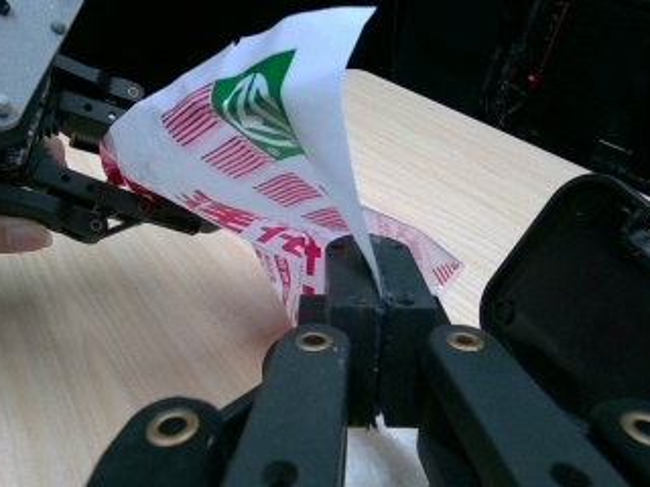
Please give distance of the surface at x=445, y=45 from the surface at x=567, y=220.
Approximately 1.590 m
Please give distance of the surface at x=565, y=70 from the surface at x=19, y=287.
Approximately 2.018 m
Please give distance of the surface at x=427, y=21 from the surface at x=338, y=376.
Approximately 1.681 m
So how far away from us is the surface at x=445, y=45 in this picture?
Approximately 1.537 m
